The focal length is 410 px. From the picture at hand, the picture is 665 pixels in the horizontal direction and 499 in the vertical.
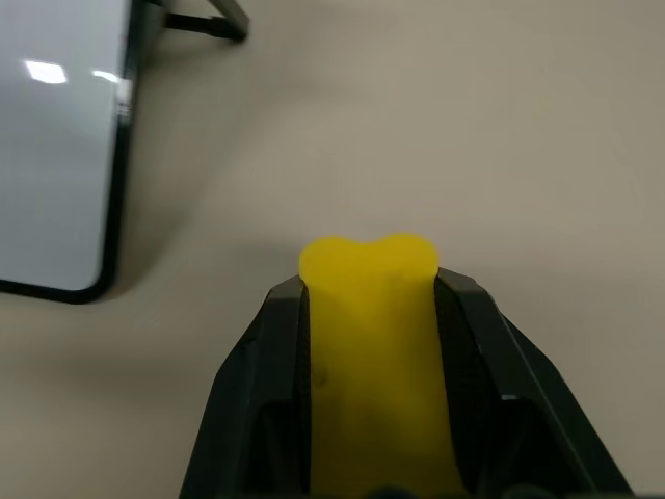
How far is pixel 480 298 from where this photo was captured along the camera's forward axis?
79mm

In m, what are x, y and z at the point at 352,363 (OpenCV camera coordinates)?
(0.005, 0.023, 0.084)

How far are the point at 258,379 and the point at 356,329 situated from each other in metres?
0.030

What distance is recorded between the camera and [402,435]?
0.078 m

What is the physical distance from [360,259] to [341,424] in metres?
0.035

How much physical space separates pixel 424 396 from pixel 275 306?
0.114 feet

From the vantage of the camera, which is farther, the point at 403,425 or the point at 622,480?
the point at 403,425

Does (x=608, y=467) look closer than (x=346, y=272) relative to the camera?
Yes

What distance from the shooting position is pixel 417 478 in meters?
0.075

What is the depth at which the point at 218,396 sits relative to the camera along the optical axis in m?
0.063

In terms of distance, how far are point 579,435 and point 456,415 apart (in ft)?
0.072

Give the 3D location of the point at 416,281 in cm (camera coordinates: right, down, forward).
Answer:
(2.0, 0.7, 9.2)

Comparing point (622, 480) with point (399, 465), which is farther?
point (399, 465)

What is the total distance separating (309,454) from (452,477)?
0.089 feet

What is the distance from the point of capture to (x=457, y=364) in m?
0.076

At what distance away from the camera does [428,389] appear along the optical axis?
82 mm

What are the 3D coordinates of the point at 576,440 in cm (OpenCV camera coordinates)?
(3.5, 2.7, 5.7)

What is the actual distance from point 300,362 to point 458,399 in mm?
30

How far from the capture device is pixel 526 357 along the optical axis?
0.066m

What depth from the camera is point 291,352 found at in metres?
0.068

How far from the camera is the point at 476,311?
0.075 metres
